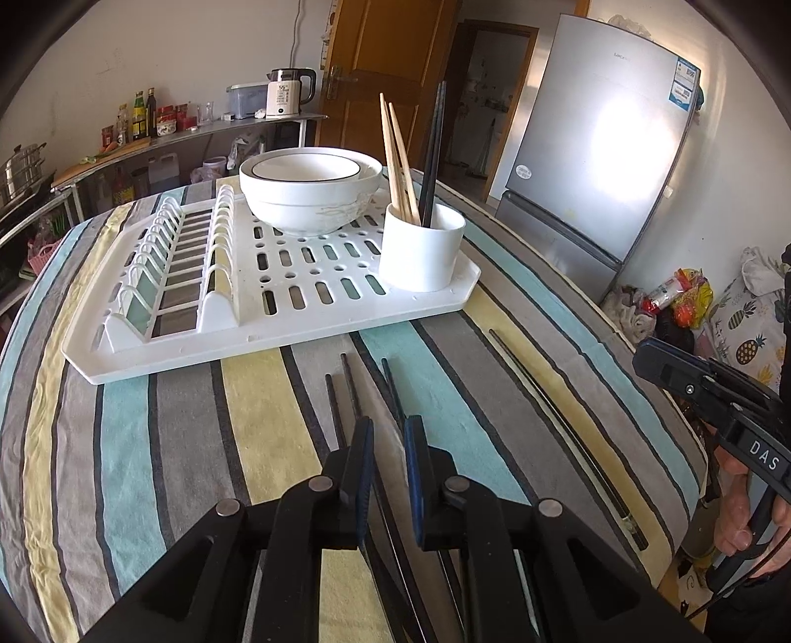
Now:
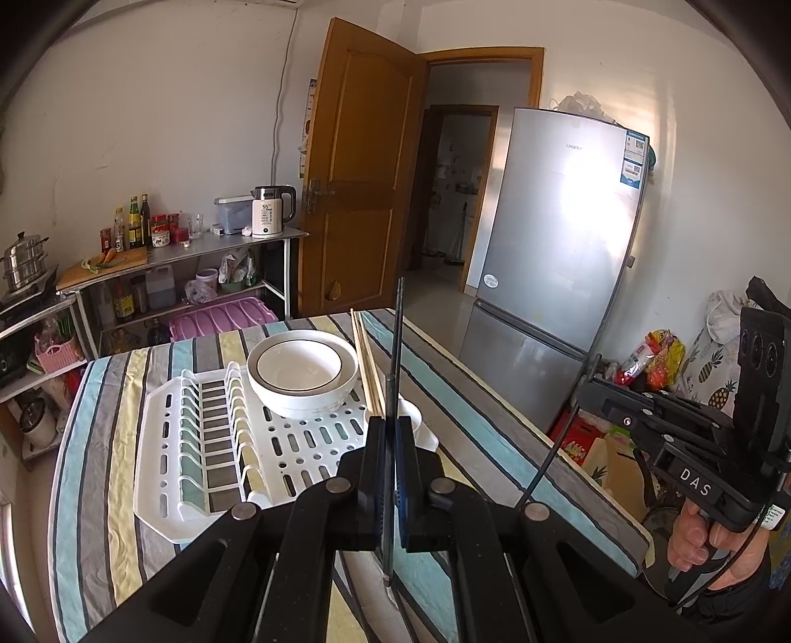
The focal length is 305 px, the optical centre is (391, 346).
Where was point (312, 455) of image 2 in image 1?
[308, 270]
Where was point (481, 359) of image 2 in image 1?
hidden
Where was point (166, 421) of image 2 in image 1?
[133, 251]
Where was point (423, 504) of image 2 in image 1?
on the gripper
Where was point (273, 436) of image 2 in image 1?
[260, 253]
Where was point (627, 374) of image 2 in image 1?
[653, 303]
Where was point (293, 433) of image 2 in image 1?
[288, 249]
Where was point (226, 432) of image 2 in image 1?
[201, 251]
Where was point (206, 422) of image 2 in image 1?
[179, 245]
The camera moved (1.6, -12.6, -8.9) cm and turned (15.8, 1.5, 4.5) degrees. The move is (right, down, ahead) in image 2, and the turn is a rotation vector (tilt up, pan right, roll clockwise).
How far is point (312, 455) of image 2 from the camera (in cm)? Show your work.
Match in image 1: (308, 270)
Lens distortion: too large to triangulate
Depth ≈ 35.7 cm
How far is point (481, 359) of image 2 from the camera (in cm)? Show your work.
Match in image 1: hidden, so can't triangulate
Depth ≈ 119.0 cm
